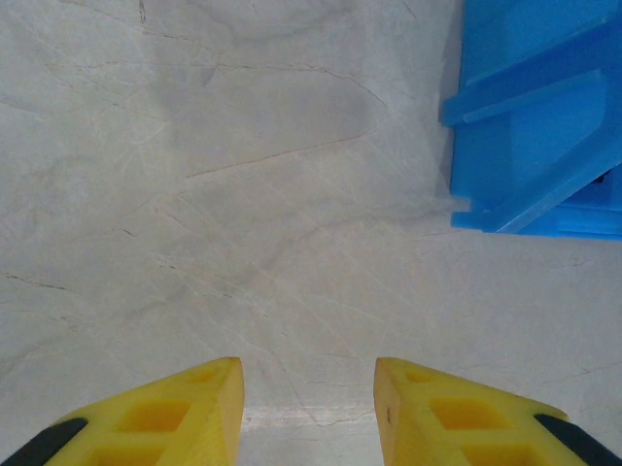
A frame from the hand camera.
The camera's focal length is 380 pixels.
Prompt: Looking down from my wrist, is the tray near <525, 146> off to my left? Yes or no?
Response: No

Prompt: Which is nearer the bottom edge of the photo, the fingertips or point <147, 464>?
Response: Point <147, 464>

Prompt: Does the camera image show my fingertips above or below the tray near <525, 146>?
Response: Below

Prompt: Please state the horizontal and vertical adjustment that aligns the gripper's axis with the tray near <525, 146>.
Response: Right 9.4 cm, up 3.5 cm

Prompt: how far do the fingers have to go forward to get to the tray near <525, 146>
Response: 9.5 cm

